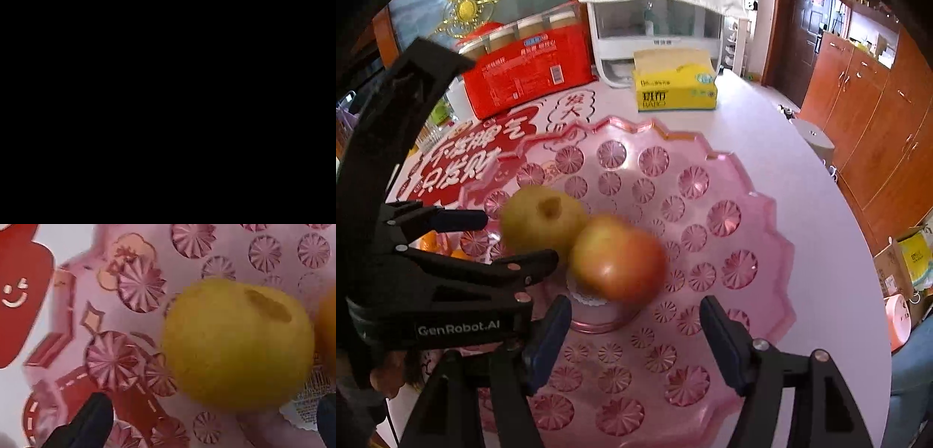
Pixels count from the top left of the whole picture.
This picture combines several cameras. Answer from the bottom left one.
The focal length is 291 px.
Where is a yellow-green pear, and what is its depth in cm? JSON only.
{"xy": [237, 344], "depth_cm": 11.2}
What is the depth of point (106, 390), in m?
0.124
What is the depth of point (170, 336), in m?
0.124
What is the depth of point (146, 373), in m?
0.142
